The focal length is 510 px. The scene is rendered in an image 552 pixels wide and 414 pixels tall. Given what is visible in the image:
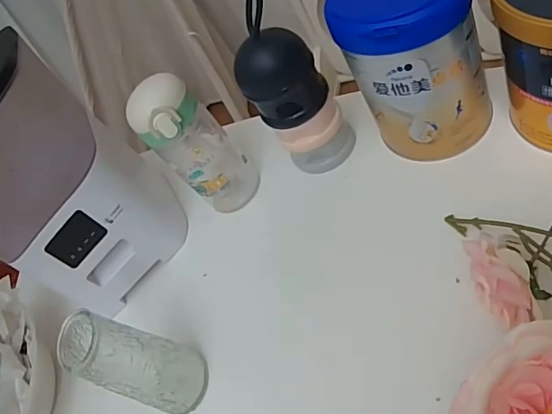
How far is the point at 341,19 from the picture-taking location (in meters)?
0.40

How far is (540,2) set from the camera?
337mm

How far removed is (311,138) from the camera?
1.727 ft

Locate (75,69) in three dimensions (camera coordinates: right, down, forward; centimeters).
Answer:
(-71.3, -48.4, 159.9)

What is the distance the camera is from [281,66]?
1.557 ft

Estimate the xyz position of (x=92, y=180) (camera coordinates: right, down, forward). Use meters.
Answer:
(-0.197, -0.034, 0.509)

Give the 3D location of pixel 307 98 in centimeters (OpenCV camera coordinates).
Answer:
(2.7, -10.9, 49.9)

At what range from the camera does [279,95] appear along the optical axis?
49.0 cm

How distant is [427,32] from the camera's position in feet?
1.24

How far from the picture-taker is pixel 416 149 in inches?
19.89

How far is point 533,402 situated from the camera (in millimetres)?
174

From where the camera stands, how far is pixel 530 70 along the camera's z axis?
1.296 feet
